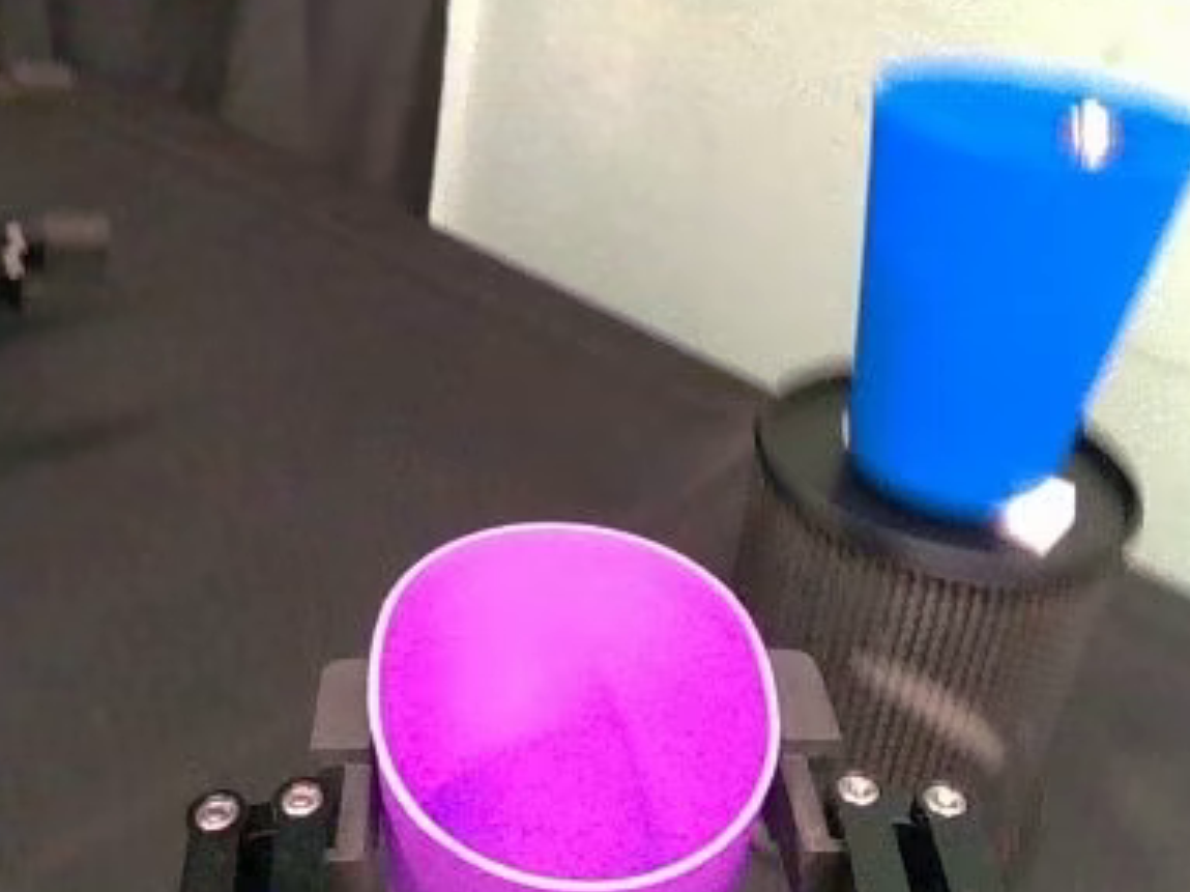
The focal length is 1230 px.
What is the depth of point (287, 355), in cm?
50.6
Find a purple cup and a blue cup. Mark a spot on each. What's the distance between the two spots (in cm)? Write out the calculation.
Purple cup: at (573, 685), depth ≈ 17.1 cm
Blue cup: at (1026, 188), depth ≈ 21.8 cm
Offset in the image plane ≈ 11.3 cm
Depth offset = 21.8 − 17.1 = 4.7 cm
Total distance = √(offset in the image plane² + depth offset²) = √(11.3² + 4.7²) = 12.2 cm
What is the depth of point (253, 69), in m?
0.945
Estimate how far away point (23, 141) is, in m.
0.715
